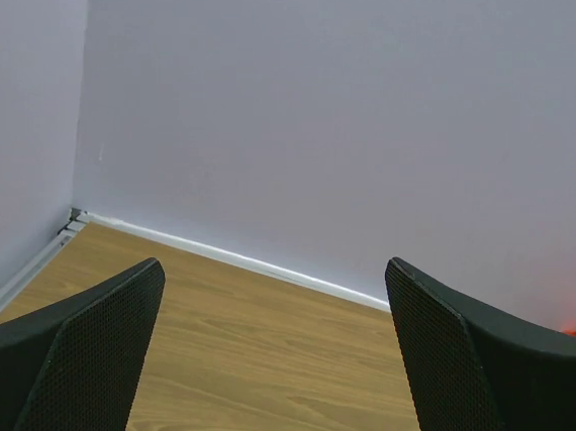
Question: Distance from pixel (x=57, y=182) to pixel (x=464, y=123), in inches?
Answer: 25.0 inches

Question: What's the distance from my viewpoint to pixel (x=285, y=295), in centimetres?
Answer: 66.6 centimetres

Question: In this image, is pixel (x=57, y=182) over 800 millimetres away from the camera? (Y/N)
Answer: N

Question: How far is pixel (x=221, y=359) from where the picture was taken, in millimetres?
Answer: 509 millimetres

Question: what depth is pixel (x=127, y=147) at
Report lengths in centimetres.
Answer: 64.1 centimetres

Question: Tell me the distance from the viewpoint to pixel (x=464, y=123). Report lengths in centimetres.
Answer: 59.8 centimetres

